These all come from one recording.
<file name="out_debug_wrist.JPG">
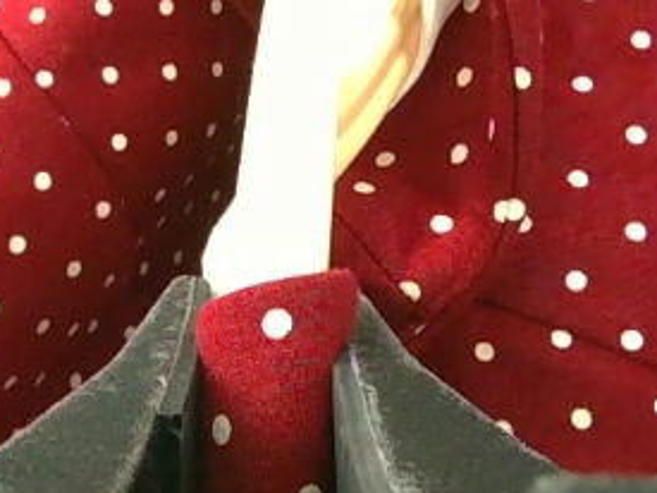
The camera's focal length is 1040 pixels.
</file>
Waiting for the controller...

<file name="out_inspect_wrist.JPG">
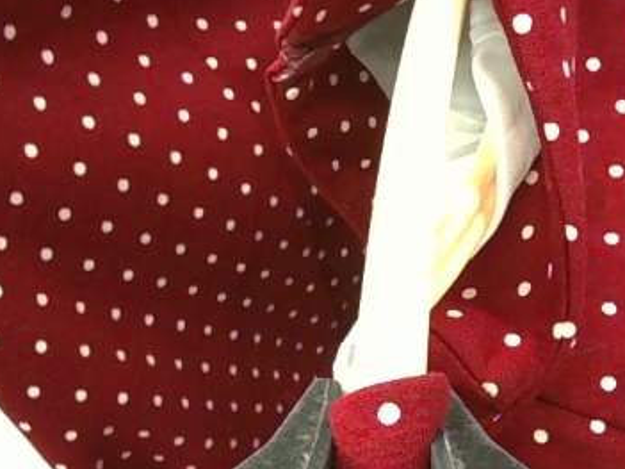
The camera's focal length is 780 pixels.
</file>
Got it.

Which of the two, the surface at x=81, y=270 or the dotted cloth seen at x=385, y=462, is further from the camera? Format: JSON {"result": "surface at x=81, y=270"}
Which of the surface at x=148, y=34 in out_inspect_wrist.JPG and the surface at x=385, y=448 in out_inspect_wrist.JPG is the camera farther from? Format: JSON {"result": "surface at x=148, y=34 in out_inspect_wrist.JPG"}
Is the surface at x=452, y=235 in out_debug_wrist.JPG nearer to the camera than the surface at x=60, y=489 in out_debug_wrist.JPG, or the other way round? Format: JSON {"result": "surface at x=60, y=489 in out_debug_wrist.JPG"}
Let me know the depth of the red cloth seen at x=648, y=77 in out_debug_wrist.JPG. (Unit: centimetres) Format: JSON {"result_cm": 15.9}
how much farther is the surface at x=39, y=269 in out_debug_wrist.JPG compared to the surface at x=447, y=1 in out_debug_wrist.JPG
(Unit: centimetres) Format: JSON {"result_cm": 5.2}
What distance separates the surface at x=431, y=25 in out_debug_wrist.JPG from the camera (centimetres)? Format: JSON {"result_cm": 14.1}
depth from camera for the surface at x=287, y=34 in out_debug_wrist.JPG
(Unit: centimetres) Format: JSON {"result_cm": 12.3}
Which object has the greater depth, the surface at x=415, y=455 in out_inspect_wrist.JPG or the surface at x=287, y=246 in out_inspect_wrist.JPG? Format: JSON {"result": "surface at x=287, y=246 in out_inspect_wrist.JPG"}
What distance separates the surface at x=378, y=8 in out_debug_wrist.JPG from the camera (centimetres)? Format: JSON {"result_cm": 13.9}
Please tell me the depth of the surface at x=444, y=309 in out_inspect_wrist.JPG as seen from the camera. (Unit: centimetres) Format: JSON {"result_cm": 14.8}
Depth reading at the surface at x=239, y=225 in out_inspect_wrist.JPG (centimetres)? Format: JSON {"result_cm": 23.6}
